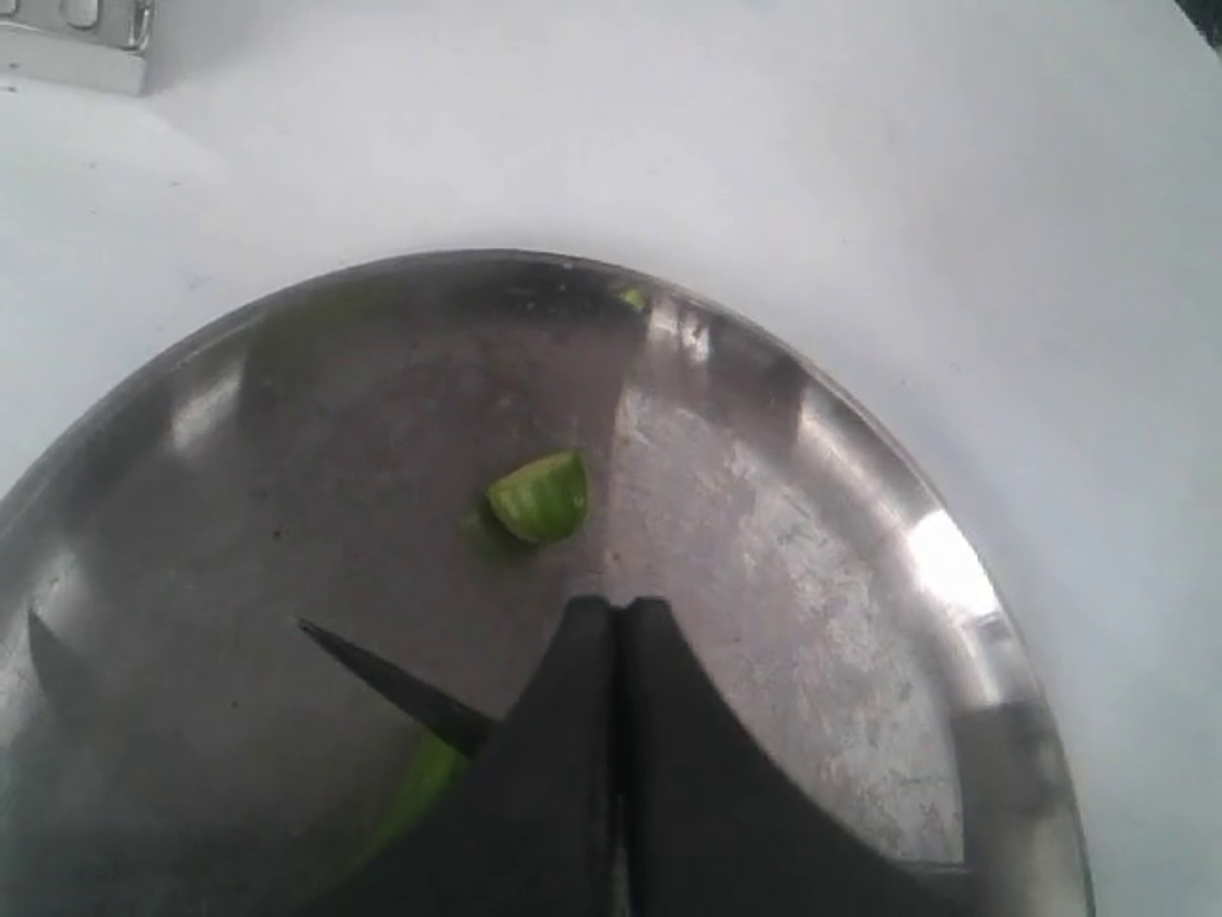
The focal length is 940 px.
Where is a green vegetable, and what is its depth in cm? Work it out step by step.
Location: (541, 501)
Endpoints: (502, 523), (586, 481)
Size in the image = sqrt((586 - 502)**2 + (523 - 481)**2) = 94 px
Physical size ~ 2.1 cm
Depth = focal length * physical size / size in the image = 940 * 2.1 / 94 = 21.0 cm
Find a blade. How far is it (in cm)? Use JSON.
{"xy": [461, 726], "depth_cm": 18.9}
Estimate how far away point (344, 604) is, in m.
0.195
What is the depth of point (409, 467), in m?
0.214
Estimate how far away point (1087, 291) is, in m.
0.383
